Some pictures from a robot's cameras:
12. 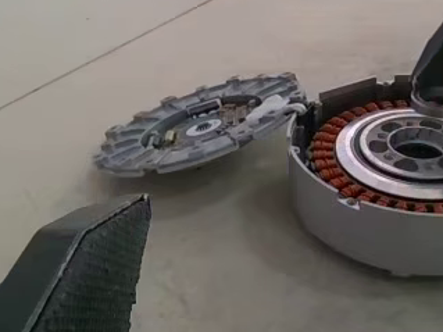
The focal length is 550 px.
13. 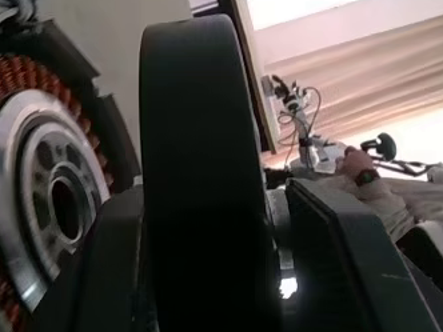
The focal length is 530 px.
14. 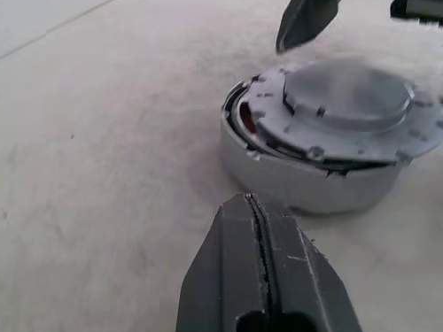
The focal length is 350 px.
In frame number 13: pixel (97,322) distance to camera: 6.2cm
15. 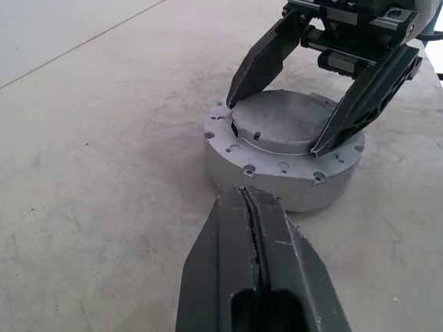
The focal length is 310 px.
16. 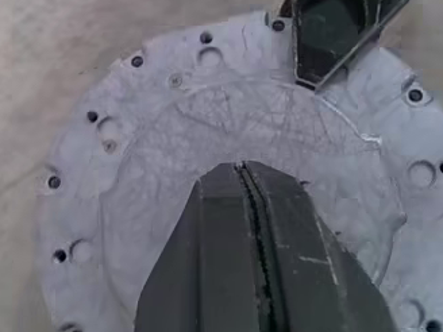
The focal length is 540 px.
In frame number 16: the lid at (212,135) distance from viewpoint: 12.3cm
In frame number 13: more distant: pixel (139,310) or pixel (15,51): pixel (15,51)
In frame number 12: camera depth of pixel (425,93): 19.7cm
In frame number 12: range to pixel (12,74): 34.6cm
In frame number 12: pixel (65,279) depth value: 7.2cm
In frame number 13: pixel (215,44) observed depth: 9.7cm
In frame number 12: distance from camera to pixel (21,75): 34.5cm
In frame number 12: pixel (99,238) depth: 8.2cm
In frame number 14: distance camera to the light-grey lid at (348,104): 15.7cm
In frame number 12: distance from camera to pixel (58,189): 23.7cm
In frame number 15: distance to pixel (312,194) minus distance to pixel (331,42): -3.9cm
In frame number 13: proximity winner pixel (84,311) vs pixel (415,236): pixel (84,311)
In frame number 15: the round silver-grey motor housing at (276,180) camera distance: 15.2cm
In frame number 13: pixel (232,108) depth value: 8.6cm
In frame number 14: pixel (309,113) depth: 15.6cm
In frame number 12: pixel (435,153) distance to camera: 19.0cm
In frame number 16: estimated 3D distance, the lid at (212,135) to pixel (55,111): 8.0cm
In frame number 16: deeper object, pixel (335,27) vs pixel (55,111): pixel (55,111)
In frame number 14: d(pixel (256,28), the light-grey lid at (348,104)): 19.9cm
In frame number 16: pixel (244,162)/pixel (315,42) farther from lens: pixel (315,42)
